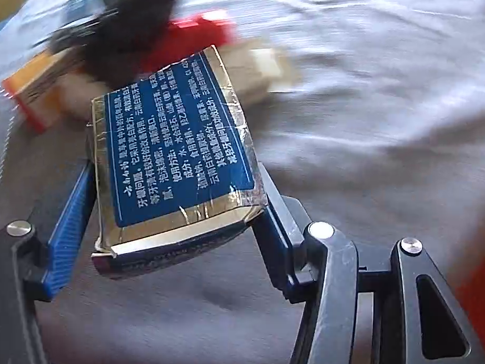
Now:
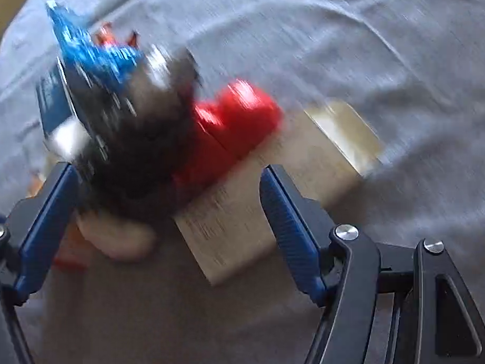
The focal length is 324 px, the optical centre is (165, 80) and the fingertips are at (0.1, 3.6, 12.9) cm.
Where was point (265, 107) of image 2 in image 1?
[219, 26]
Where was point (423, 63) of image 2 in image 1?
[354, 47]
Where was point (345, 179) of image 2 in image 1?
[259, 84]
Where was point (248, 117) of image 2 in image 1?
[206, 28]
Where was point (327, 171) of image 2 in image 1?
[250, 76]
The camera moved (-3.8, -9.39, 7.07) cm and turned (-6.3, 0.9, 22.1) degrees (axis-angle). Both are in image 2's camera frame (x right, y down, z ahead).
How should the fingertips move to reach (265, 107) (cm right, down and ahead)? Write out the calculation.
Match in image 1: (219, 26)
Lens distortion: small
Without the rotation = (219, 26) rotated by (6.3, -0.9, -22.1) degrees = (184, -26)
Disparity in y = -26 - 107 = -133 px
Pixels from centre = -26 - 80 = -106 px
Depth = (focal length * move down - pixels from centre * move ahead) / disparity = (324 * (-9.39) - (-106) * 7.07) / (-133) = (-3042.36 - (-749.42)) / (-133) = -2292.94 / (-133) = 17.2 cm
Right of the camera ≈ 5.5 cm
Down from the camera ≈ 1.5 cm
From the fingertips = (right, down, depth) - fingertips = (5.5, 1.5, 17.2) - (0.1, 3.6, 12.9) = (5.4, -2.1, 4.3) cm
Between the fingers? no
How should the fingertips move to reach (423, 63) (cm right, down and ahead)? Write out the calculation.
Match in image 1: (354, 47)
Lens distortion: too large to triangulate
Estimated depth ≈ 15.1 cm
Right of the camera ≈ 15.7 cm
Down from the camera ≈ -1.1 cm
From the fingertips = (right, down, depth) - fingertips = (15.7, -1.1, 15.1) - (0.1, 3.6, 12.9) = (15.6, -4.7, 2.2) cm
Between the fingers? no
